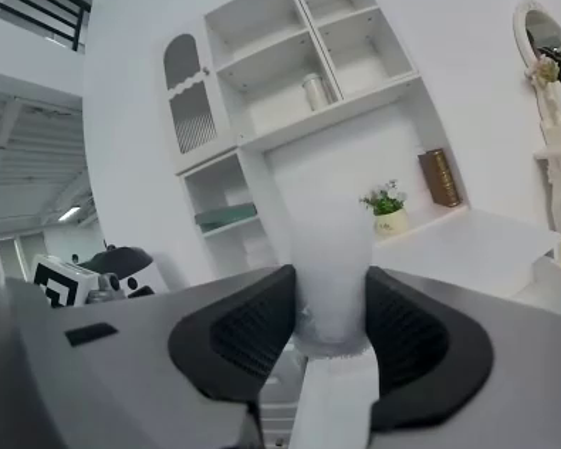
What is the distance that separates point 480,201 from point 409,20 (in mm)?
951

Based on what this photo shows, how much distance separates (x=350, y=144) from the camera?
81.7 cm

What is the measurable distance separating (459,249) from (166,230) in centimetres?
133.3

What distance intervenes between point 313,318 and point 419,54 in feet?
3.64

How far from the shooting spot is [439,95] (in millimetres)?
651

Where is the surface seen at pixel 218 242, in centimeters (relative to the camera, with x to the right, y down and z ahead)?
(-25.7, 7.7, 92.0)

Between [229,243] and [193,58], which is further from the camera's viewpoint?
[229,243]

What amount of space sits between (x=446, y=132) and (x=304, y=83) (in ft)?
1.86

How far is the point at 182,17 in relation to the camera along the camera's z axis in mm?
909

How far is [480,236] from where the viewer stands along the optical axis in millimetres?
414

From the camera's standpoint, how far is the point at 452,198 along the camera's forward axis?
61.2cm

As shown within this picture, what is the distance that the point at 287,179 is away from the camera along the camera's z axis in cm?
93.6

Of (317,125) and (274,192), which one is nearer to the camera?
(317,125)

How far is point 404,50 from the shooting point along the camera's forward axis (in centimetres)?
47.1

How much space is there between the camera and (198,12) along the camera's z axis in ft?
2.86

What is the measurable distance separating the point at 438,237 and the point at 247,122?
2.754ft

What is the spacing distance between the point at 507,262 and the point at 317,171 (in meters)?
0.74

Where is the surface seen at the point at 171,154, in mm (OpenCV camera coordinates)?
(-436, -251, 797)

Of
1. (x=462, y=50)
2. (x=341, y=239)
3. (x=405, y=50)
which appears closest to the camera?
(x=341, y=239)

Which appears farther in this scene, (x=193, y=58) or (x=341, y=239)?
(x=193, y=58)

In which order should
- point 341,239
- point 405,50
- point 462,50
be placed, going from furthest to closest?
point 462,50
point 405,50
point 341,239

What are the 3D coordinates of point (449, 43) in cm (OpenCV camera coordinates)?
(75.9, -81.4, 55.3)

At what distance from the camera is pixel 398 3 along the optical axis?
56.6 cm
